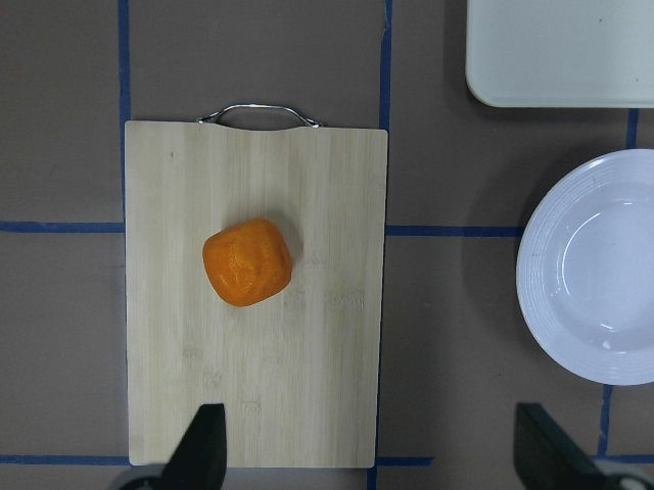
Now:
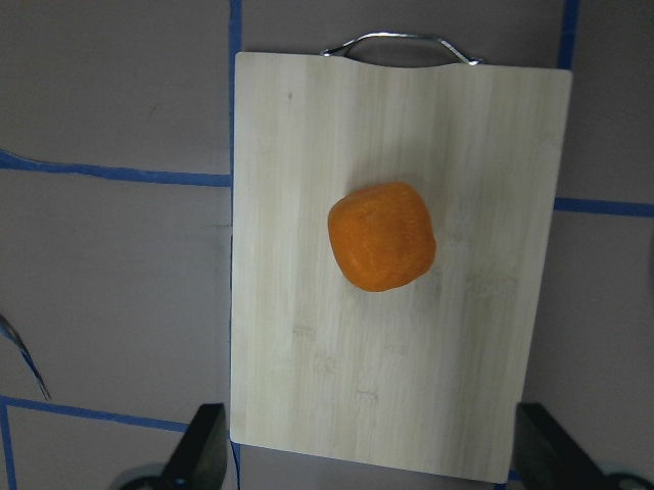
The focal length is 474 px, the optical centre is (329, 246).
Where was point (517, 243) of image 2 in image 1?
[361, 263]
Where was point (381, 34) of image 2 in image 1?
[244, 105]
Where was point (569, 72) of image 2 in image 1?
[385, 131]
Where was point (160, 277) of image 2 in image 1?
[60, 315]
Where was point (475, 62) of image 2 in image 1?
[317, 125]
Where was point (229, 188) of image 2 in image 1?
[122, 233]
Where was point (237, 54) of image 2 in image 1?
[126, 122]
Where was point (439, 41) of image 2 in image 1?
[289, 110]
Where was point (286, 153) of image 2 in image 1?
[170, 200]
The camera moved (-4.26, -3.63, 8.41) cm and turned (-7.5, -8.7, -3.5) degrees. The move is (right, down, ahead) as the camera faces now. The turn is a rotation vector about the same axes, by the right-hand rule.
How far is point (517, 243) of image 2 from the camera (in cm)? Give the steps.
Match in image 1: (361, 263)
Lens distortion: small
Without the rotation = (361, 263) rotated by (7.5, 8.7, 3.5) degrees = (436, 205)
Shift in x = 436 − 517 = -81 px
Pixels from centre = 436 − 329 = 107 px
Depth = (focal length × move right − pixels from centre × move ahead) / shift = (474 × (-4.26) − 107 × 8.41) / (-81) = (-2019.24 − 899.87) / (-81) = -2919.11 / (-81) = 36.0 cm
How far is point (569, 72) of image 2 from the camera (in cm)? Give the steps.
Match in image 1: (385, 131)
Lens distortion: small
Without the rotation = (385, 131) rotated by (7.5, 8.7, 3.5) degrees = (474, 64)
Shift in x = 474 − 569 = -95 px
Pixels from centre = 474 − 329 = 145 px
Depth = (focal length × move right − pixels from centre × move ahead) / shift = (474 × (-4.26) − 145 × 8.41) / (-95) = (-2019.24 − 1219.45) / (-95) = -3238.69 / (-95) = 34.1 cm
